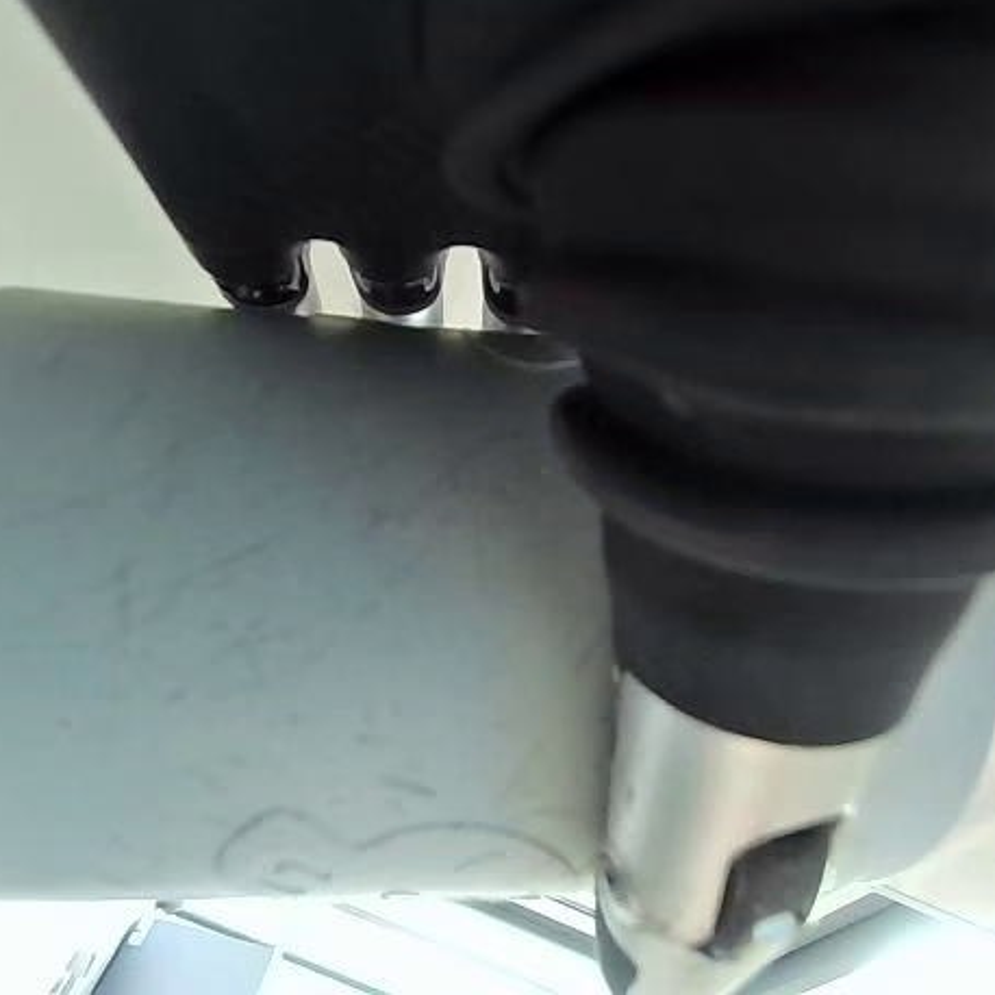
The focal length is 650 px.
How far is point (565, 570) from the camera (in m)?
0.083
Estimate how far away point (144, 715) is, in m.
0.077
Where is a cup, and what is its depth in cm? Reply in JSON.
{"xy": [205, 607], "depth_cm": 7.8}
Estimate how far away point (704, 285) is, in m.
0.047
